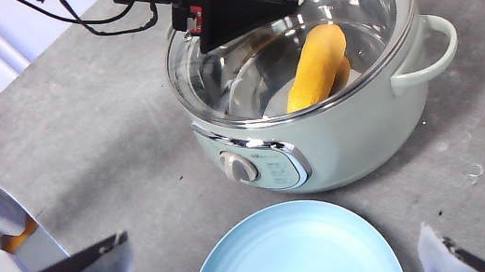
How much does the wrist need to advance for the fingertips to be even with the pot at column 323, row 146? 21.9 cm
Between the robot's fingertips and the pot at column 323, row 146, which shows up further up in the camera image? the pot at column 323, row 146
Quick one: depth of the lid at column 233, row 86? 47.9 cm
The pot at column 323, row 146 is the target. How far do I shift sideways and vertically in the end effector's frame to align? right 3.7 cm; down 4.4 cm
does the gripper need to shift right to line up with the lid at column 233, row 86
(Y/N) N
